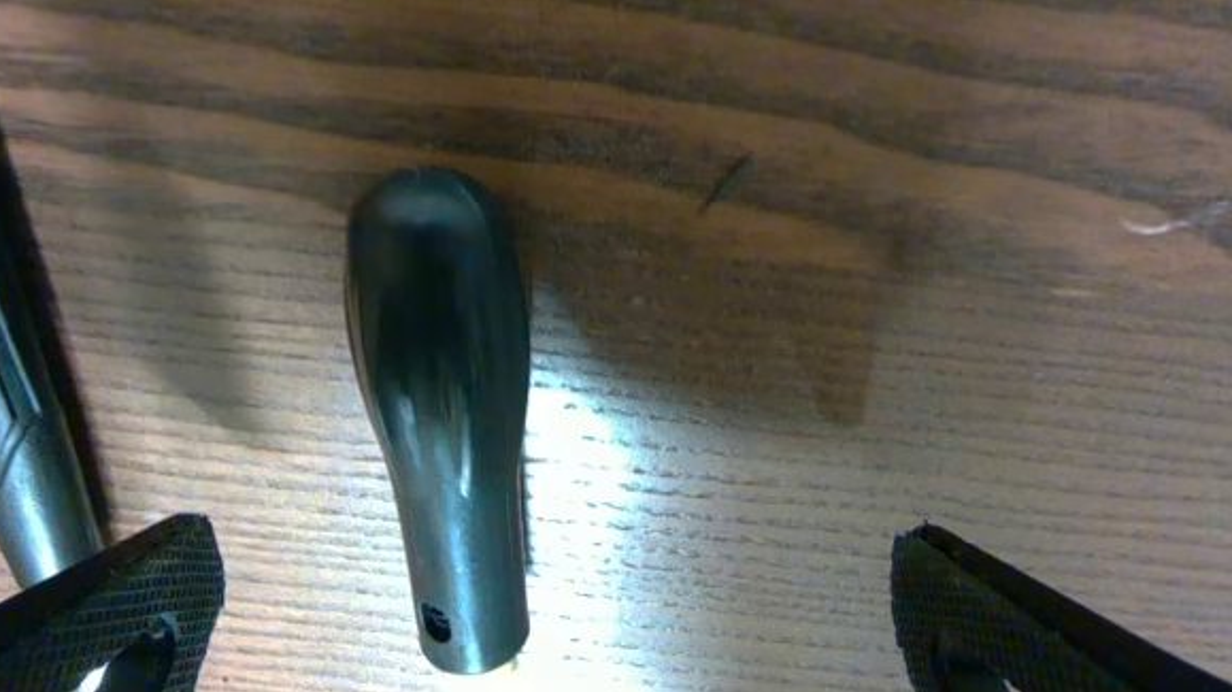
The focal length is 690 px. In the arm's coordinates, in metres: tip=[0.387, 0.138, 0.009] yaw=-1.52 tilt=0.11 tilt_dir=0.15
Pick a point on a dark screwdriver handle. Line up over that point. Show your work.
Dark screwdriver handle: pixel (441, 441)
Where the gripper would land: (554, 475)
Offset right in the image ≈ -0.015 m
Offset up in the image ≈ 0.016 m
Image right, in the arm's axes = (cos(yaw), sin(yaw)) = (cos(-1.52), sin(-1.52)) = (0.051, -0.999)
Image up, in the arm's axes = (-sin(yaw), cos(yaw)) = (0.999, 0.051)
Move = offset right × image right + offset up × image up = -0.015 × (0.051, -0.999) + 0.016 × (0.999, 0.051) = (0.015, 0.016) m
Target = tip + move = (0.387, 0.138) + (0.015, 0.016) = (0.402, 0.154) m
Distance to move = √(0.015² + 0.016²) = 0.022 m
Lined up to begin with (within 0.02 m)? 0.022 ≥ 0.02, so no
